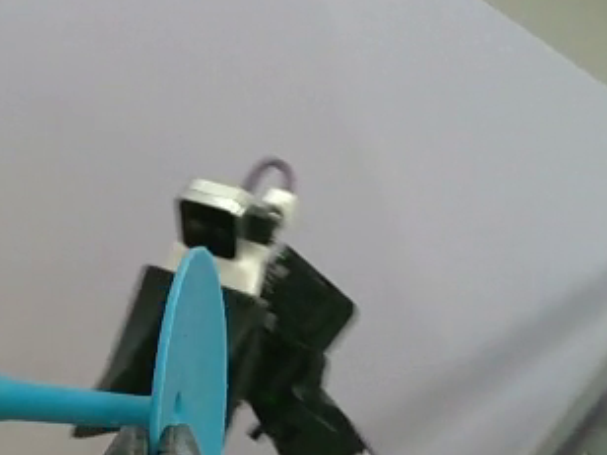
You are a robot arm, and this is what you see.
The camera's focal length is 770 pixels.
Input: How much more depth does the spot at pixel (566, 229) have than the spot at pixel (302, 333)? Answer in a sentence.
Output: Seen from the camera, the spot at pixel (566, 229) lies further off than the spot at pixel (302, 333) by about 0.356 m.
Input: I want to know how far the spot at pixel (552, 412) is from the camera. Answer in a sentence.
Output: Measured from the camera, the spot at pixel (552, 412) is 0.904 m away.
Input: distance camera the spot at pixel (430, 325)
Answer in a sentence.
Output: The spot at pixel (430, 325) has a depth from the camera of 0.891 m.
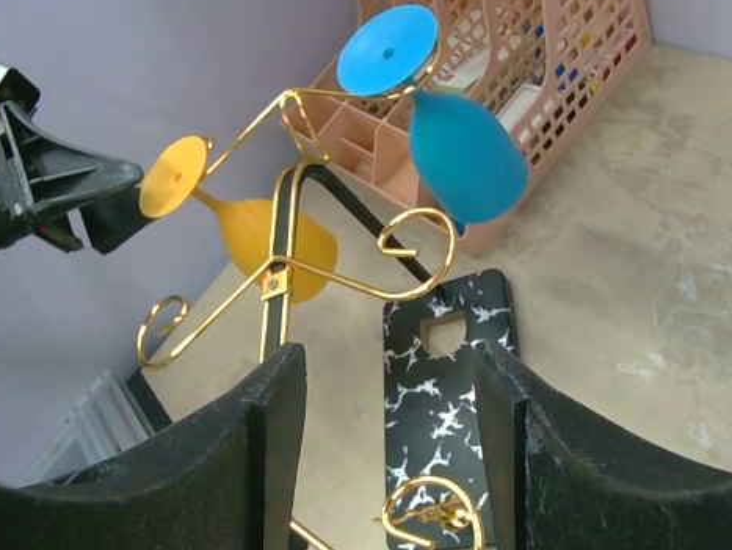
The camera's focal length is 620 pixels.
Input: How much more depth does the spot at pixel (113, 405) have than the spot at pixel (593, 44)? Answer in a sentence.
Output: Seen from the camera, the spot at pixel (113, 405) lies further off than the spot at pixel (593, 44) by about 0.239 m.
Input: I want to know how far the spot at pixel (119, 317) is from the camera. Answer in a sentence.
Output: Measured from the camera, the spot at pixel (119, 317) is 0.864 m away.
Input: distance camera the spot at pixel (47, 28)
Answer in a sentence.
Output: The spot at pixel (47, 28) has a depth from the camera of 0.664 m.
